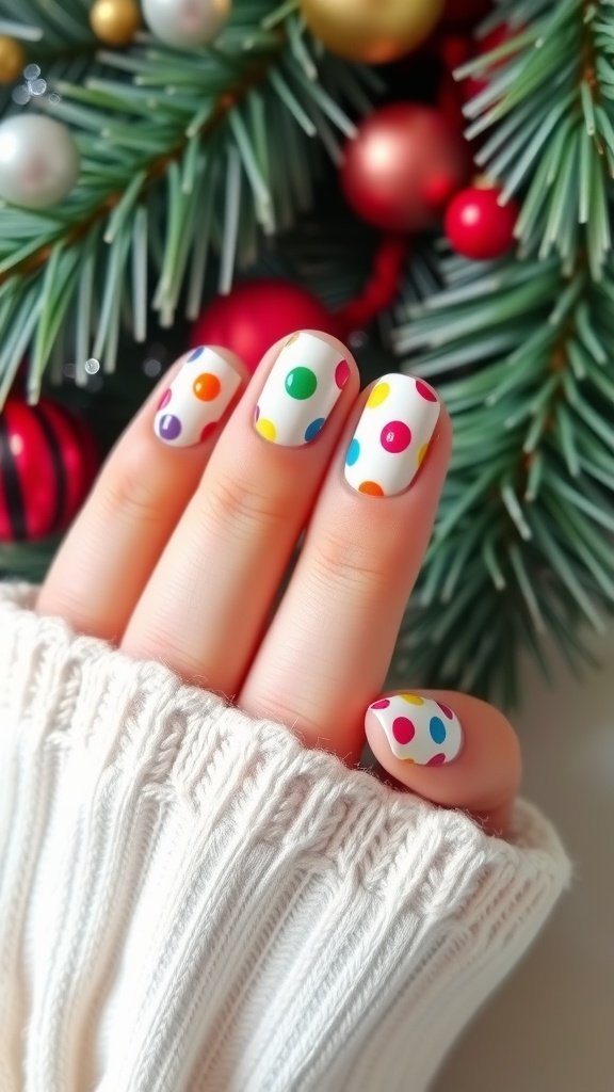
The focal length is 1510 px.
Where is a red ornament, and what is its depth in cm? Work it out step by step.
Position in the image: (260, 318)
Edge pixels: (192, 331), (324, 307)
Apparent span = sqrt((324 - 192)^2 + (331 - 307)^2) = 134 px
Real span: about 5.0 cm
Distance = focal length * real span / apparent span = 1510 * 5.0 / 134 = 56.3 cm
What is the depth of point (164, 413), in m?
0.527
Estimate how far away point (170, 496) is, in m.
0.542
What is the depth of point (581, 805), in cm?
61.2
